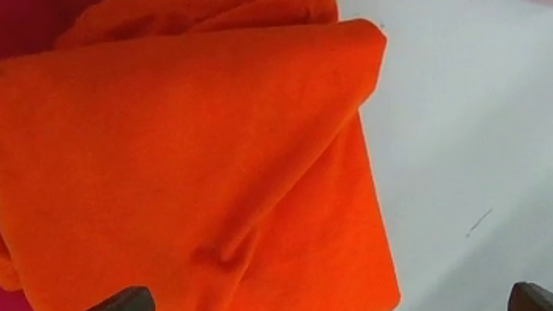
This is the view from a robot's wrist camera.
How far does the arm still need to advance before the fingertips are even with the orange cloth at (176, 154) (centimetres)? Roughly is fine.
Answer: Estimated 8 cm.
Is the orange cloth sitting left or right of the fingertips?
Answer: That's left.
